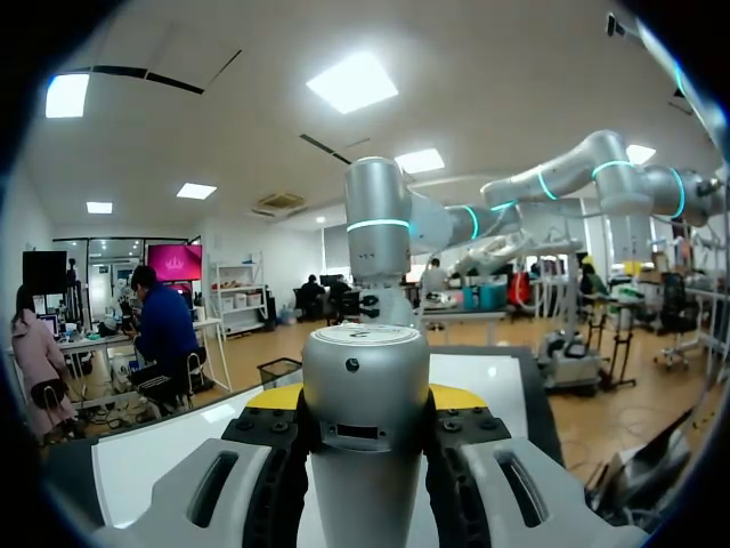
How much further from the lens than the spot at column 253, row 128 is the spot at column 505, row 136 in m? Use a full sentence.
The depth gap between the spot at column 253, row 128 and the farther spot at column 505, row 136 is 0.36 m.
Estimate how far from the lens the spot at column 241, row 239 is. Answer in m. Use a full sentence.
The spot at column 241, row 239 appears at a camera distance of 4.74 m.
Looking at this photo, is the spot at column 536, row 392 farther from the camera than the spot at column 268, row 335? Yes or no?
no
